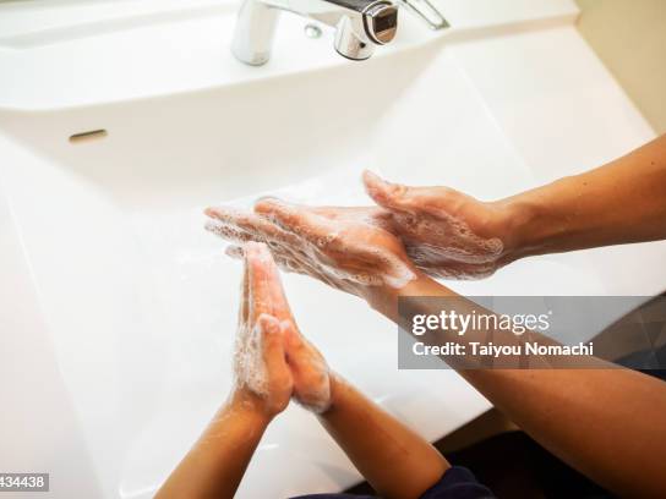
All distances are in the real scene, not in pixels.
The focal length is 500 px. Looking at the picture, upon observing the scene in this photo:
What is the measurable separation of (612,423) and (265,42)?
21.8 inches

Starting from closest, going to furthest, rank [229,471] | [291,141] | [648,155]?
[229,471] → [648,155] → [291,141]

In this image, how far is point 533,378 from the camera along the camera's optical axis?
51cm

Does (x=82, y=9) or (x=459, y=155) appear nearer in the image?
(x=82, y=9)

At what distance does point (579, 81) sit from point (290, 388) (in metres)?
0.64

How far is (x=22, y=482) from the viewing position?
43 cm

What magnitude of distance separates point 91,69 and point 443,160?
1.57 ft

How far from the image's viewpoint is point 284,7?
0.54 metres

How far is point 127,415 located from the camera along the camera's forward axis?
51 centimetres

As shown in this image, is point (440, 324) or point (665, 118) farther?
point (665, 118)

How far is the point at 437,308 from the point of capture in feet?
1.84

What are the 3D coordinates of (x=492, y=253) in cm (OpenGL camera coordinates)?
(19, -1, -60)

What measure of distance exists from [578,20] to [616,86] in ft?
0.42

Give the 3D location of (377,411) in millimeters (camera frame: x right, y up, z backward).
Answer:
(46, -169, -523)

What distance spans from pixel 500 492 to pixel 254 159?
2.03ft

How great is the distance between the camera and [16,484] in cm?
43

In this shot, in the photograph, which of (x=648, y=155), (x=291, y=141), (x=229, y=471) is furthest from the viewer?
(x=291, y=141)

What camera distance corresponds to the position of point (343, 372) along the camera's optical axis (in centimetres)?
60

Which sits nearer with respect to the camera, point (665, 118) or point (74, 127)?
point (74, 127)

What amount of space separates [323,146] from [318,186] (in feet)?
0.20

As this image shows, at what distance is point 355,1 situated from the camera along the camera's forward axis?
1.58 ft

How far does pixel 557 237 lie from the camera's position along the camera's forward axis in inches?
23.5

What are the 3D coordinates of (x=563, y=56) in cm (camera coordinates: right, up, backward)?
(36, 30, -78)
